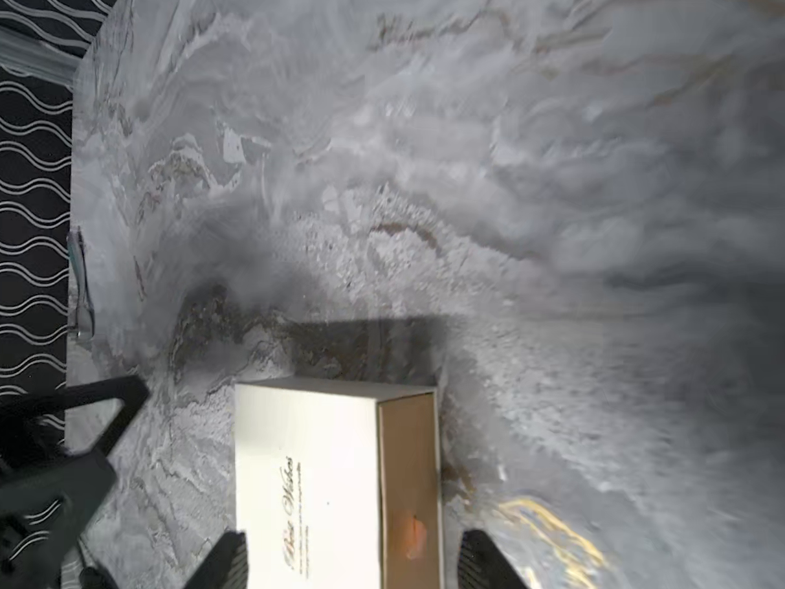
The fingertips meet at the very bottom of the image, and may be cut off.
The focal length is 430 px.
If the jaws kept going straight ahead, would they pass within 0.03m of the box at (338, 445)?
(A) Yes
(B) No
(A) Yes
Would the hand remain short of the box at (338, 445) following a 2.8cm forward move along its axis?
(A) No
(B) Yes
(B) Yes
